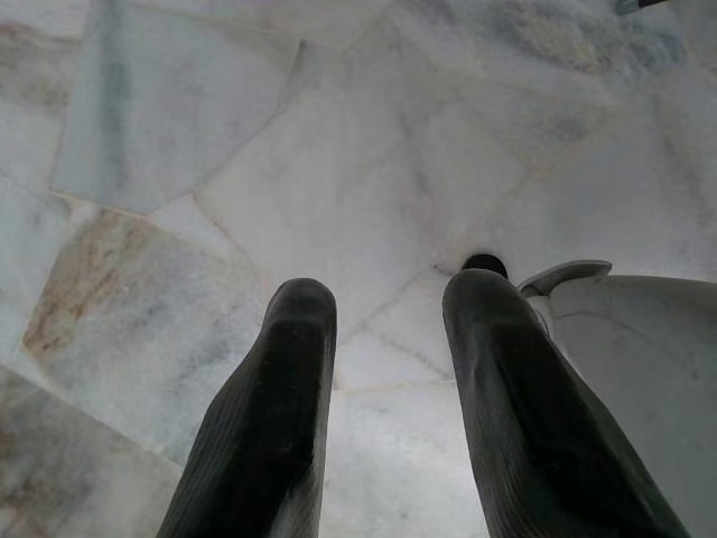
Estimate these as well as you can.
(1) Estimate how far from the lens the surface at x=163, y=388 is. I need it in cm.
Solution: 72.1cm.
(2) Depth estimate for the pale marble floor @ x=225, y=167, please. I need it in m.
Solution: 0.698m.
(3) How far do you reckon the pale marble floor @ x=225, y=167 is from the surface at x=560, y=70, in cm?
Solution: 49.7cm.
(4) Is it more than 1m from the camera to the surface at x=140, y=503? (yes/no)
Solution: No.
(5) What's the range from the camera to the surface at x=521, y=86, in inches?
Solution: 25.1in.
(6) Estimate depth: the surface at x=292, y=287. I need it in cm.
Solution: 9.3cm.
